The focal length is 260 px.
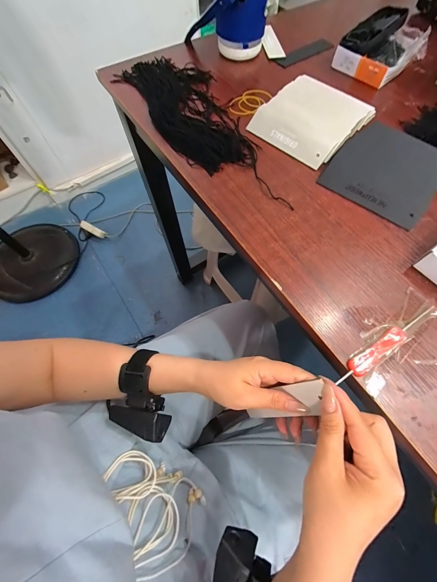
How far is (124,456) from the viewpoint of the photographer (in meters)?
0.29

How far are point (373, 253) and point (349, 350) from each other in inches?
4.78

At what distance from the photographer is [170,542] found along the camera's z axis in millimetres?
271

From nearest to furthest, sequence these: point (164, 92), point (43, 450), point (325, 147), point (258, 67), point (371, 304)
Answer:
point (43, 450) < point (371, 304) < point (325, 147) < point (164, 92) < point (258, 67)

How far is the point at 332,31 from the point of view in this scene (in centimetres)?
64.1

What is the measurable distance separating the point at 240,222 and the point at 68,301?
3.336 ft

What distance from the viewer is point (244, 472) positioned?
1.235ft

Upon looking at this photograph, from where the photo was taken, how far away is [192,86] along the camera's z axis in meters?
0.41

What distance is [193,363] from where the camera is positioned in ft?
0.94

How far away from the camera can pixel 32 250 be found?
1.14 metres

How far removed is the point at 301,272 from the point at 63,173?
4.397 ft

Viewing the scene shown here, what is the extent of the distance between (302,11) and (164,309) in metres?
0.94

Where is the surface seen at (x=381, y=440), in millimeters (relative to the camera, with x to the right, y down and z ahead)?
(124, 114, 195)

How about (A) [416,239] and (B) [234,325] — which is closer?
(A) [416,239]

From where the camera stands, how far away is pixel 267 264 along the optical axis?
0.929ft

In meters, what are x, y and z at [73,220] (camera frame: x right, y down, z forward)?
(-0.708, -0.343, 1.259)

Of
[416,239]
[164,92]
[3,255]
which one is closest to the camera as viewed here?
[416,239]

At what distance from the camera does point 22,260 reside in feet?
3.60

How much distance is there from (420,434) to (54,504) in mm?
291

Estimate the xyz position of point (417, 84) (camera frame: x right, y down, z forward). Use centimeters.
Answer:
(34.1, -35.5, 44.2)

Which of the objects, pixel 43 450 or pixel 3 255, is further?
pixel 3 255

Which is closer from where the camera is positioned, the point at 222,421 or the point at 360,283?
the point at 360,283

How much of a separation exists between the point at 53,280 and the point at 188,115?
99.0cm
